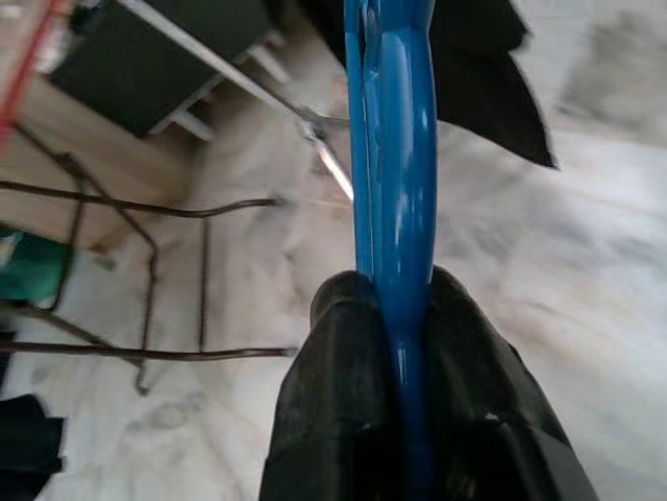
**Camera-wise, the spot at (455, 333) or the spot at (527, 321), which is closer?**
The spot at (455, 333).

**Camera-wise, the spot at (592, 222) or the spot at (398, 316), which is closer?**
The spot at (398, 316).

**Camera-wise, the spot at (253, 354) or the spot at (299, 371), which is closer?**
The spot at (299, 371).

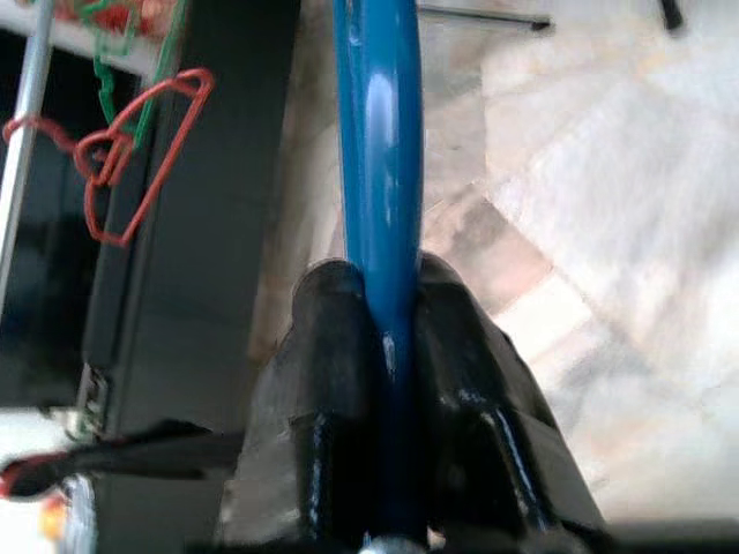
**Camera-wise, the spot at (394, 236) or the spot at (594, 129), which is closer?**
The spot at (394, 236).

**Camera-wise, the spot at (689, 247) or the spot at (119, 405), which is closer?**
The spot at (689, 247).

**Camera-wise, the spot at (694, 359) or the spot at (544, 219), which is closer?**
The spot at (694, 359).

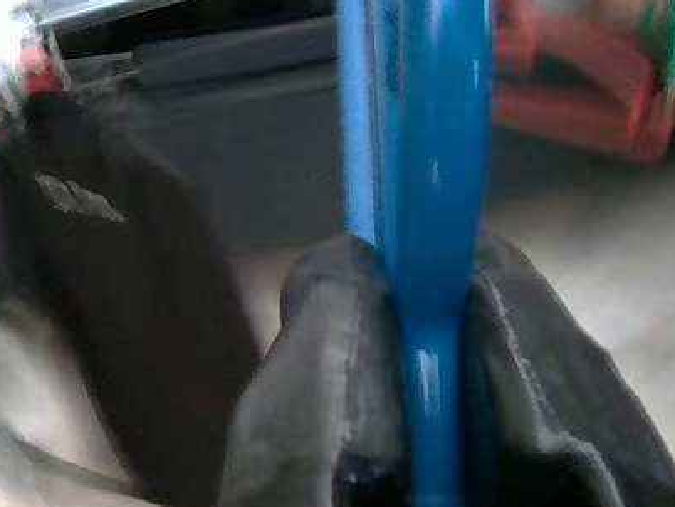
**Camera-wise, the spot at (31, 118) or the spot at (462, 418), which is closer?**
The spot at (462, 418).

